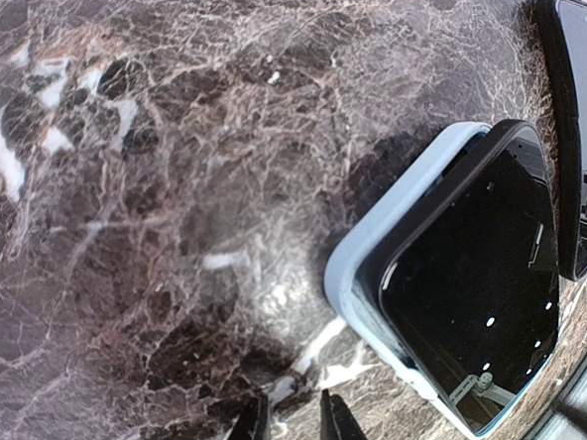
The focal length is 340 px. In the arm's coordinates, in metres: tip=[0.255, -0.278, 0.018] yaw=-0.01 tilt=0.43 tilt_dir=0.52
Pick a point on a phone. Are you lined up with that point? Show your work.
Phone: at (442, 277)
Spot straight below the gripper: (289, 399)
Offset right in the picture ~ 0.035 m
Offset up in the picture ~ 0.042 m
Picture right, in the arm's axes = (cos(yaw), sin(yaw)) = (cos(-0.01), sin(-0.01)) = (1.000, -0.010)
Picture up, in the arm's axes = (-sin(yaw), cos(yaw)) = (0.010, 1.000)
Move = offset right * picture right + offset up * picture up = 0.035 * (1.000, -0.010) + 0.042 * (0.010, 1.000) = (0.035, 0.042) m
Target = tip + move = (0.255, -0.278) + (0.035, 0.042) = (0.290, -0.236) m
Length of the move = sqrt(0.035**2 + 0.042**2) = 0.055 m
Lined up (within 0.02 m)? 0.055 >= 0.02, so no
